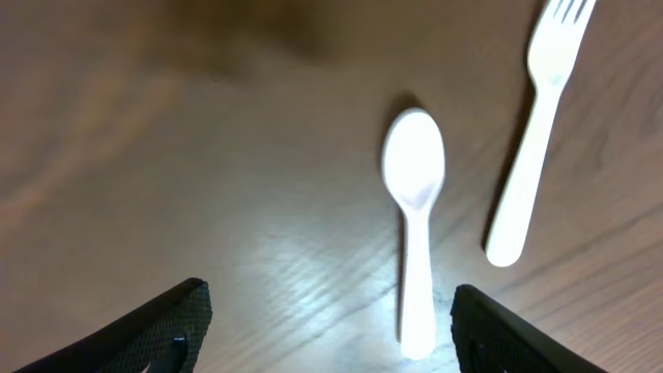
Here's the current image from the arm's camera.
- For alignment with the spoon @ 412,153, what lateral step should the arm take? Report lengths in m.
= 0.045 to the right
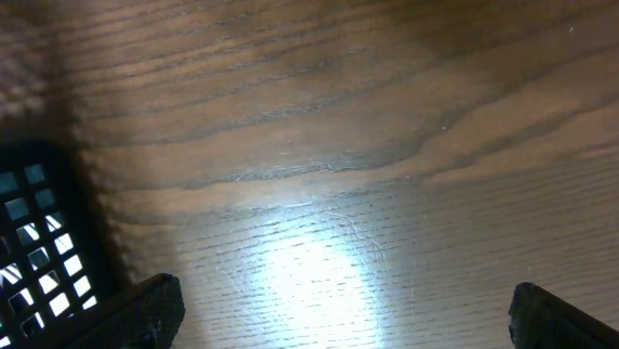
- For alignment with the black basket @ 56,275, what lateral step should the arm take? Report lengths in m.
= 0.138 to the left
